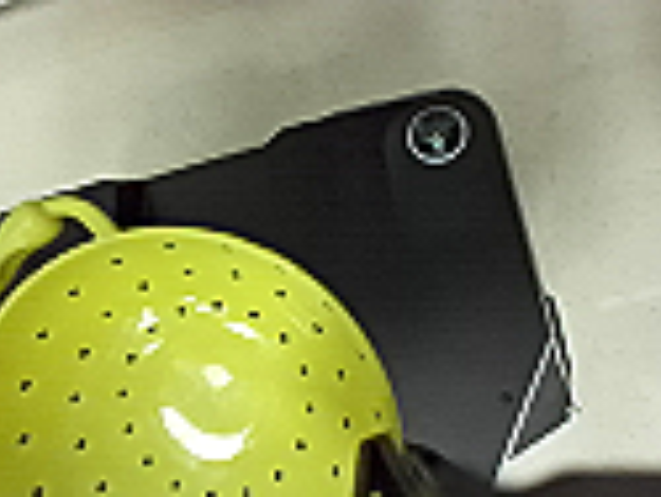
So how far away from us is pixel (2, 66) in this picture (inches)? ~39.0 inches
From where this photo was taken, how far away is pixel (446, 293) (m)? ~0.412 meters
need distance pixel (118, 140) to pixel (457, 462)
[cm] ~81.2 centimeters
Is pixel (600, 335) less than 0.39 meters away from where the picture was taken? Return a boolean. false
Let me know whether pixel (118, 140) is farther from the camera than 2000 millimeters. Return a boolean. false
